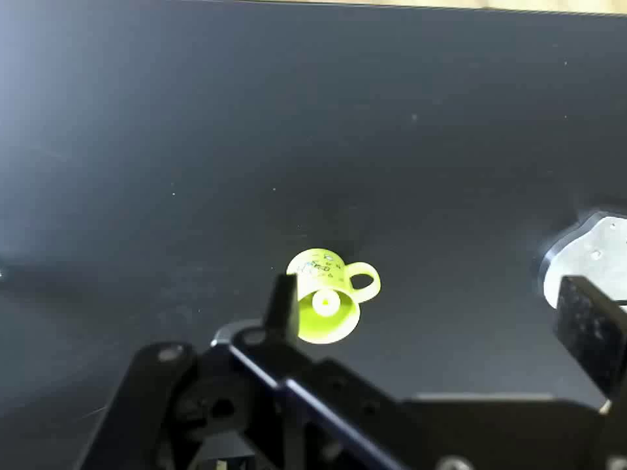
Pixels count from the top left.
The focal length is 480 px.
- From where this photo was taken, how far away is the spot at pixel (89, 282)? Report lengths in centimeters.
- approx. 64 centimeters
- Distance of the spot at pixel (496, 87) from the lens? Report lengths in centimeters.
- approx. 57 centimeters
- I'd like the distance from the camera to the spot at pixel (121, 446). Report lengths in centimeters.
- approx. 8 centimeters
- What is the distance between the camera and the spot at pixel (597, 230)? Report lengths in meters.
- approx. 0.66 meters
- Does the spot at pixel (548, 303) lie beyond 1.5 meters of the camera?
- no
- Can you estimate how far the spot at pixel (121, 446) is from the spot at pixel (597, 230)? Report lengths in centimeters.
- approx. 72 centimeters
